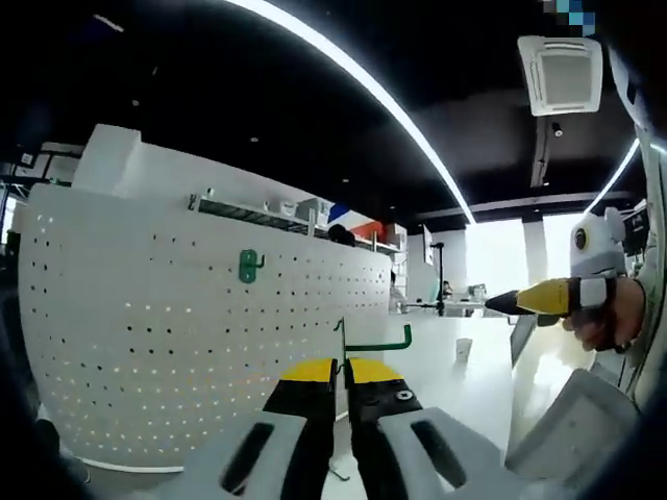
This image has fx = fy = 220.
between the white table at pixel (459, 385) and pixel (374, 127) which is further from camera Pixel (374, 127) lies farther out.
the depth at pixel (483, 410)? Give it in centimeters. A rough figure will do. About 33 centimeters from the camera.
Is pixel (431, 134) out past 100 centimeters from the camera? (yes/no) yes
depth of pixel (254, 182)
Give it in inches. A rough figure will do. Depth: 114 inches.
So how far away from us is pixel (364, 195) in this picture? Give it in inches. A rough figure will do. It's 163 inches away.
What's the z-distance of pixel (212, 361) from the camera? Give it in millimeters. I'd say 218 millimeters.
